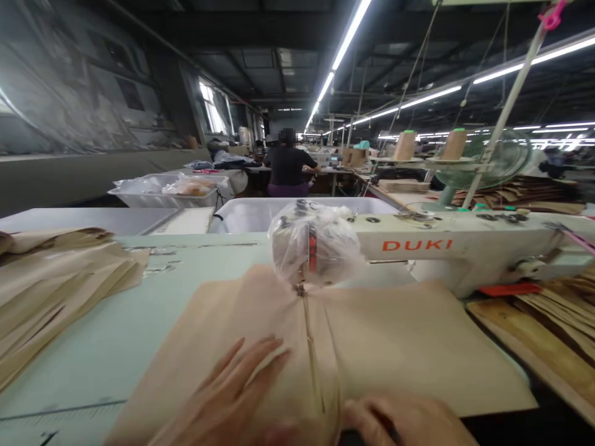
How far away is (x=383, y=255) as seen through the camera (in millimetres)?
268

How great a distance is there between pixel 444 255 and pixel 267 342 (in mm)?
297

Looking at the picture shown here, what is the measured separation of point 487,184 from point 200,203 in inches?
64.54

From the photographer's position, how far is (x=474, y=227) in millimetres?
255

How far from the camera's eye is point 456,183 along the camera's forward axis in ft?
2.711

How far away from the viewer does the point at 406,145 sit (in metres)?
0.531

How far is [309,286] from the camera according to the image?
1.345ft

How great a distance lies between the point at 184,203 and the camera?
149.2cm

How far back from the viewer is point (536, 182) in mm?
718

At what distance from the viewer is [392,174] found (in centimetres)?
146.1

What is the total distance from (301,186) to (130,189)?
1308 millimetres

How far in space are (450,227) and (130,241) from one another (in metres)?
0.831

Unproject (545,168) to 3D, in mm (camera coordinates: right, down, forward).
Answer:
(2665, -782, 1729)

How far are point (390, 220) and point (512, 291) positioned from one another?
0.293 m

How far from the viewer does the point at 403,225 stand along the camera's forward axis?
0.259 m

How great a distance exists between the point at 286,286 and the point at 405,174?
1.557 m

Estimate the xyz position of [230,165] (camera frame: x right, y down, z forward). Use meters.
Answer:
(-0.715, -0.829, 2.180)

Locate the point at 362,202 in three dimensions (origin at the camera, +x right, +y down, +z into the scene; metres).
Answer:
(0.450, -0.192, 1.272)
